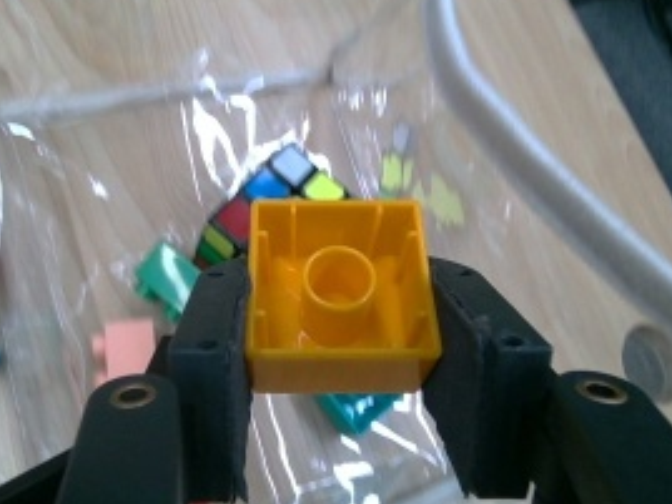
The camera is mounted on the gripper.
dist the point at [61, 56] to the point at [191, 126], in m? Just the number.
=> 0.077
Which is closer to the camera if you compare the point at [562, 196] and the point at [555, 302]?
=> point at [562, 196]
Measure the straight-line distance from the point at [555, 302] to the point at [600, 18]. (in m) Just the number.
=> 1.502
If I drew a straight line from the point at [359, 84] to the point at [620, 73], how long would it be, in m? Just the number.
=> 1.422
